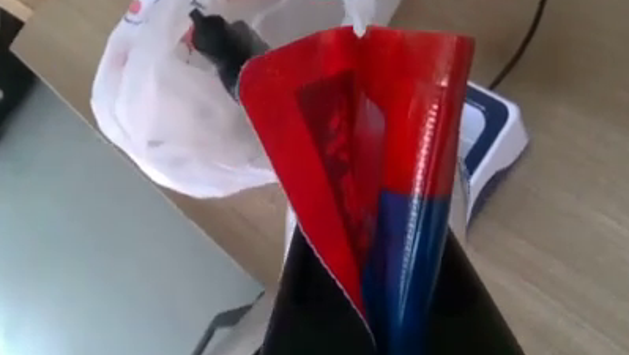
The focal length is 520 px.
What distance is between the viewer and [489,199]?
39.4cm

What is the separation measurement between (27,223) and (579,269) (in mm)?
1767

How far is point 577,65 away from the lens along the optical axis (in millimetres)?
397

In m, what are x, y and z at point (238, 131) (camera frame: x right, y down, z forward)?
(-0.073, -0.044, 0.499)

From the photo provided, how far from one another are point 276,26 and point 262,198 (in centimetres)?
18.0

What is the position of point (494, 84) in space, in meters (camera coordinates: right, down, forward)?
(0.145, -0.075, 0.415)

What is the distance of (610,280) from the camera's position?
0.346 meters

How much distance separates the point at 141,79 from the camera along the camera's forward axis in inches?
17.81

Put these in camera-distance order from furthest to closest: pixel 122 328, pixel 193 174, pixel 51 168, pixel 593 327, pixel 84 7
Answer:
pixel 51 168 → pixel 122 328 → pixel 84 7 → pixel 193 174 → pixel 593 327

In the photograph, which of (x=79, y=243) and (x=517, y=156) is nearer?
(x=517, y=156)

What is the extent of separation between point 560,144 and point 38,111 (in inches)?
74.32

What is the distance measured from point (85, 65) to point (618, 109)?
0.581 m

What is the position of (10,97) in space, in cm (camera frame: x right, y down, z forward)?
(-109.0, -28.9, 183.3)

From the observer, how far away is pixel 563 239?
36.5cm

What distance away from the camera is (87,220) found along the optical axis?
1.596m

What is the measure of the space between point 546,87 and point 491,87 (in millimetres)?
41

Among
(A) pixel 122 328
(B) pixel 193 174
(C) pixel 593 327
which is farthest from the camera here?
(A) pixel 122 328

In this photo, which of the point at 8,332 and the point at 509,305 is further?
the point at 8,332

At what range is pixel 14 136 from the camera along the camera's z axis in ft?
6.105

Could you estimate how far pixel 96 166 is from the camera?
1.648m

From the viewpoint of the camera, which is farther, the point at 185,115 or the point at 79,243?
the point at 79,243

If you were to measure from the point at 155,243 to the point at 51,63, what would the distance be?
0.869 metres

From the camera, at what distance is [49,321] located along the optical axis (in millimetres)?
1540
